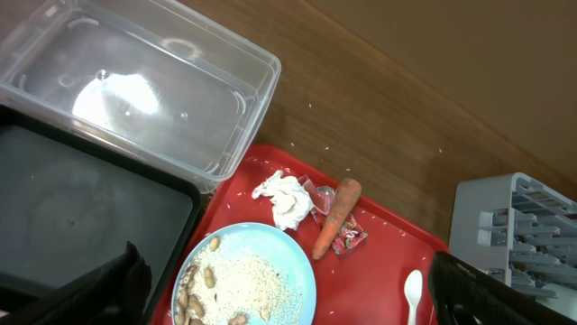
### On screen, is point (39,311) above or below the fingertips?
Point (39,311) appears below the fingertips in the picture.

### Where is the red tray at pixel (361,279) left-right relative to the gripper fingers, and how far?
The side offset from the fingertips to the red tray at pixel (361,279) works out to 111 millimetres right.

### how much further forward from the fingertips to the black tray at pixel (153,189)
The black tray at pixel (153,189) lies ahead of the gripper tips, along the gripper axis, by 261 millimetres.

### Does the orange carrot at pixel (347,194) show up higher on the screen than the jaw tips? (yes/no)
Yes.

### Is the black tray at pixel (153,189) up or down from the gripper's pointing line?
In the gripper frame, pointing straight at the black tray at pixel (153,189) requires the gripper to move down.

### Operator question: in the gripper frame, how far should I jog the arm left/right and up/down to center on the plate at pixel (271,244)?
Aligning the claw with the plate at pixel (271,244) in the gripper's frame takes 25 millimetres left and 210 millimetres down.

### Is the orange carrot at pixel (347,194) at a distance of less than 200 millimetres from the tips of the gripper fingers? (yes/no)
no

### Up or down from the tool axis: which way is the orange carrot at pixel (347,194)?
To aim directly at the orange carrot at pixel (347,194), the end effector must shift, in its own frame, down.

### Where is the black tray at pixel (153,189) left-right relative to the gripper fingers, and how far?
The TCP must translate sideways to align with the black tray at pixel (153,189), by 180 millimetres left.

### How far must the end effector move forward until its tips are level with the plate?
The approach depth from the fingertips to the plate is about 247 millimetres.

